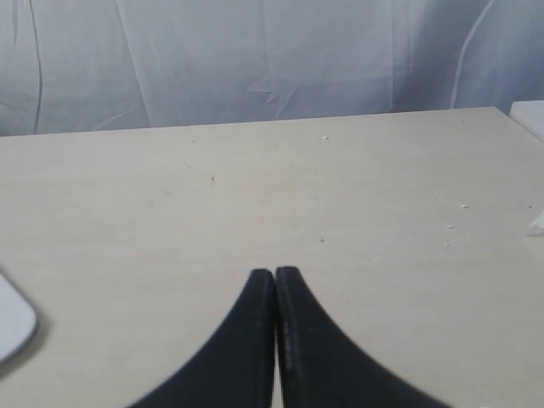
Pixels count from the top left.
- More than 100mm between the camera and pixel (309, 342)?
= no
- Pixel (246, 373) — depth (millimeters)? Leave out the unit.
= 68
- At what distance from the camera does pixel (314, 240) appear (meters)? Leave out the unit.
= 0.412
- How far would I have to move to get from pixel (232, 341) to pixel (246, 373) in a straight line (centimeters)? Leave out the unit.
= 1.2
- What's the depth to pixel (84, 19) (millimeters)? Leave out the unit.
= 709
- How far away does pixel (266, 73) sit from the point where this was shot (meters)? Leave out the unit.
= 0.743
